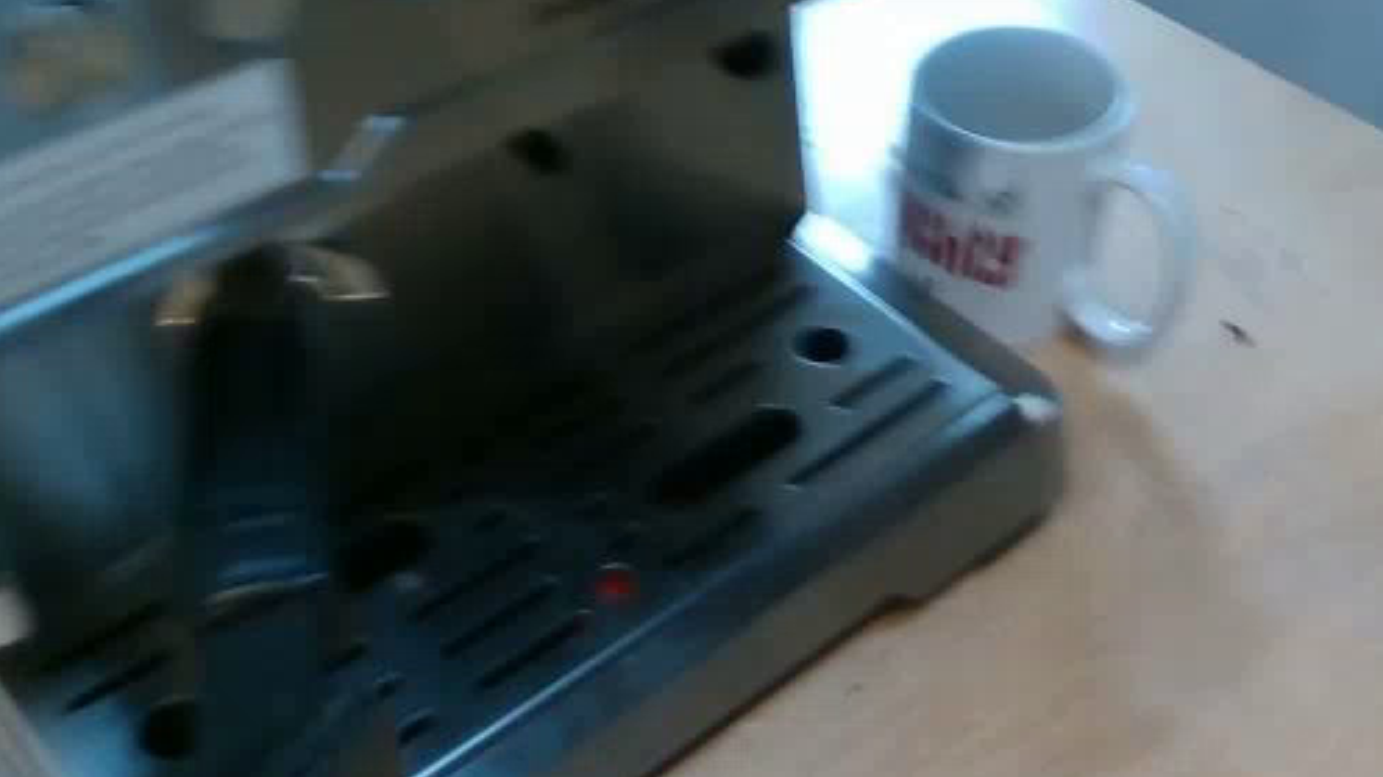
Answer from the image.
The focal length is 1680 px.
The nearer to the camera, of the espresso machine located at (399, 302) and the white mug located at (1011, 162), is the espresso machine.
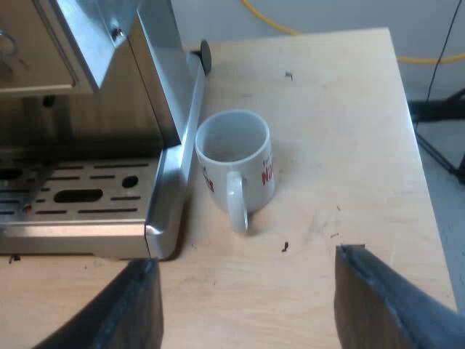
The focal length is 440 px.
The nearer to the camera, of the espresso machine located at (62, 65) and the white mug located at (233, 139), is the espresso machine.
